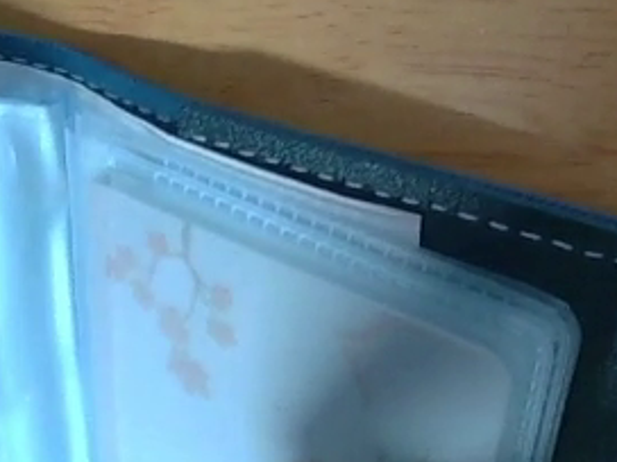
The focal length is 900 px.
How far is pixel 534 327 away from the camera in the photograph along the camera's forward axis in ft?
0.260

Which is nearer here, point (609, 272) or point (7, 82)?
point (609, 272)

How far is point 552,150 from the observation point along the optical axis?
3.14 inches

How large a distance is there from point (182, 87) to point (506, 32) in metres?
0.040

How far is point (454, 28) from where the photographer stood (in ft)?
0.265

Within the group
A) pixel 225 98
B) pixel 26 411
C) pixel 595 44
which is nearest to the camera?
pixel 595 44

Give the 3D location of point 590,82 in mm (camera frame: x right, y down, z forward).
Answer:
(24, -13, 75)

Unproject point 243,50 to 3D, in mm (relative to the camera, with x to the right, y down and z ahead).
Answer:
(-6, -19, 96)

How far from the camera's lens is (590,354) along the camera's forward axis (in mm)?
79

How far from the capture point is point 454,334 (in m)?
0.083

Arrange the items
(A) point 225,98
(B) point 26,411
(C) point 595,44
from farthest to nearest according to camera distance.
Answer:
(B) point 26,411
(A) point 225,98
(C) point 595,44

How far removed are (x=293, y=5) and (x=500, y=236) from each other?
31 mm

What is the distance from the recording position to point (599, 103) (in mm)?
75

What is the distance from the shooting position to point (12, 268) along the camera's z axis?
0.113 meters

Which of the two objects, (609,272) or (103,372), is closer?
(609,272)

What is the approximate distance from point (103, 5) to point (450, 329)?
0.054 m

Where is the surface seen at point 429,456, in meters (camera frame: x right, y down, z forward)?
(0.012, 0.023, 0.090)

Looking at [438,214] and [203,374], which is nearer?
[438,214]

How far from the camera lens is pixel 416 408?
89 mm

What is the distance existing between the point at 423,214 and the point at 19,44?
5.4cm

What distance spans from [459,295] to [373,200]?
12 millimetres

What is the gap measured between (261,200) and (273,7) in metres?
0.019

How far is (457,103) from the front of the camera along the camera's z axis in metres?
0.083
